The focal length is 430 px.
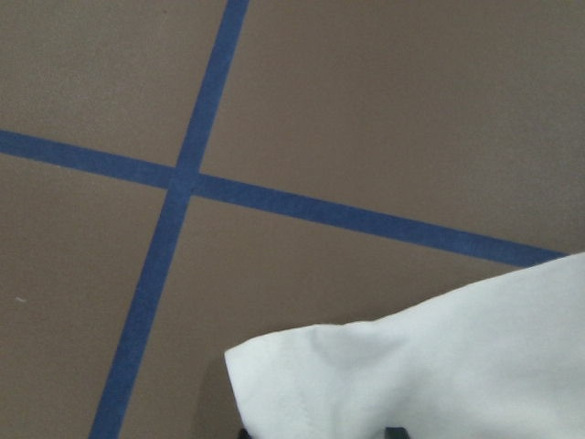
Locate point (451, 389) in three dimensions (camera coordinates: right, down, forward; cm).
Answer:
(5.6, 5.9, 15.1)

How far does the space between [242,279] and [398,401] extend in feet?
0.235

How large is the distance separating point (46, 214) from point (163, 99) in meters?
0.067

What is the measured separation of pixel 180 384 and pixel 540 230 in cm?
15.6

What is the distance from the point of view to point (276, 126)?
183 millimetres

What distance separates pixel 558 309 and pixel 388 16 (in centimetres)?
14.8

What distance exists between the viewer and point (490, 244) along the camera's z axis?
0.571ft

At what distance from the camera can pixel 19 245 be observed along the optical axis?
0.540ft

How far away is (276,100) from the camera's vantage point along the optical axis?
186 mm

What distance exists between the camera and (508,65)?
0.197 meters

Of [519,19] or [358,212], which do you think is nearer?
[358,212]

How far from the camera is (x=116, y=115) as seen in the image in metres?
0.181

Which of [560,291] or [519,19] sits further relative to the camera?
[519,19]

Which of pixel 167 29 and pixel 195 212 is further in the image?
pixel 167 29

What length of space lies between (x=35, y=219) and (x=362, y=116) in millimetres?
141

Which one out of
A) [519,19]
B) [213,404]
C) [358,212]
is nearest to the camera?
[213,404]

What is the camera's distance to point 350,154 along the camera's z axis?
18.1cm

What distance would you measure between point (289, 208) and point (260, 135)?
0.114 ft

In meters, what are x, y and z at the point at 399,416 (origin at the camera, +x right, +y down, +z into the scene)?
(0.037, 0.068, 0.148)

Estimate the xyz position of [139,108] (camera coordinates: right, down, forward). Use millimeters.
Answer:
(-66, -49, 182)

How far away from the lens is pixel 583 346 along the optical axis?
16.2 centimetres

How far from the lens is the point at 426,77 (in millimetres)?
193

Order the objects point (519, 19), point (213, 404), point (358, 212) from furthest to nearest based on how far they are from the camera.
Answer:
1. point (519, 19)
2. point (358, 212)
3. point (213, 404)
